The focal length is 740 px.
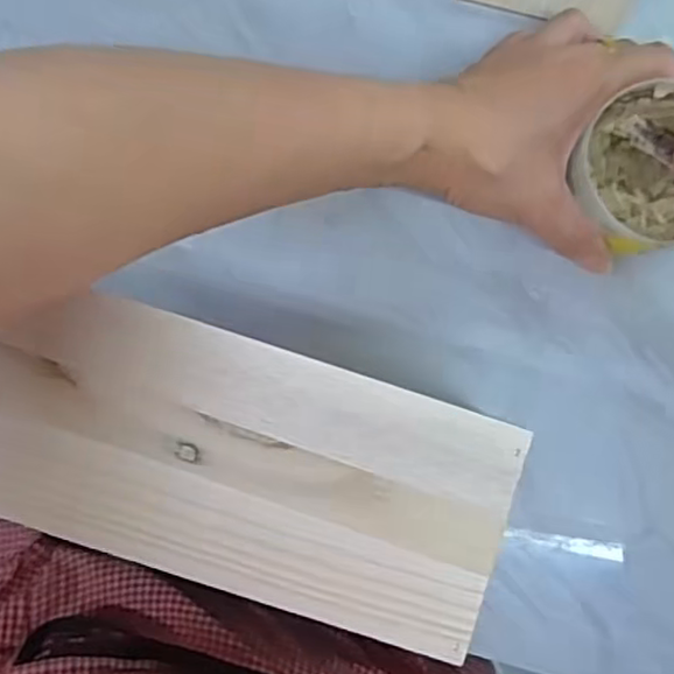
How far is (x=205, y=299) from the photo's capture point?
0.385 meters

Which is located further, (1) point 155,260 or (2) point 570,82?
(1) point 155,260

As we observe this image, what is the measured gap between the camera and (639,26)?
0.393 m

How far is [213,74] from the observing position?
9.03 inches

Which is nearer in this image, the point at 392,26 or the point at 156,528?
the point at 156,528

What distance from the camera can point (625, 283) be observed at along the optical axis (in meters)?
0.389

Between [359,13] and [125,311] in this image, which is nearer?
[125,311]

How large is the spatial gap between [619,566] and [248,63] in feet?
1.011

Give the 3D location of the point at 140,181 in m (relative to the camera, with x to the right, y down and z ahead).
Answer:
(-0.058, -0.046, 0.222)

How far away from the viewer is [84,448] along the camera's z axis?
0.903 ft

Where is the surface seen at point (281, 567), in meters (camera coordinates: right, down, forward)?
(-0.019, 0.082, 0.270)

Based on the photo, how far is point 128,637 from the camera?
1.271 feet

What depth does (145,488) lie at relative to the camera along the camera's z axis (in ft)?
0.891

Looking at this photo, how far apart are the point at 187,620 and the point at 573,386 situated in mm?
234

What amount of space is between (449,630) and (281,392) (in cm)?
10.5

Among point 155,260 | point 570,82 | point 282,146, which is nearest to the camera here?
point 282,146

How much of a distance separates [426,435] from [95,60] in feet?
0.529

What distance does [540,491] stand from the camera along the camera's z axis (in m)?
0.386

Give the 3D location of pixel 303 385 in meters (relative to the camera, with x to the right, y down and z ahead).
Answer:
(-0.012, 0.017, 0.269)

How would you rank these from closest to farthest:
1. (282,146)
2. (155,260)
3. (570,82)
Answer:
(282,146), (570,82), (155,260)

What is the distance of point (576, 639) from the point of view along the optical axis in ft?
1.258

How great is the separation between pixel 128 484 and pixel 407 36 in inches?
10.56

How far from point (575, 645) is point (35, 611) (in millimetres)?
282
